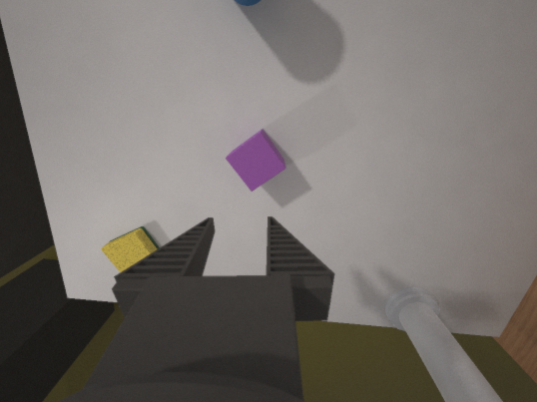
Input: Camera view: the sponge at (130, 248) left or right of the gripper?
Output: left
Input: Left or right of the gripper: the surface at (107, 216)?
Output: left
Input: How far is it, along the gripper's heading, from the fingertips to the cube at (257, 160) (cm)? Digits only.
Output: 15.2
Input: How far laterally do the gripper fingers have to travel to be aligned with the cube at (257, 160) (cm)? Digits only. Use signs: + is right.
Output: 0.2
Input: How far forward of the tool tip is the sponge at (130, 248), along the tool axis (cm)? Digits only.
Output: 16.9
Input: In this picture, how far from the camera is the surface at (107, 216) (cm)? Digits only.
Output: 37.8
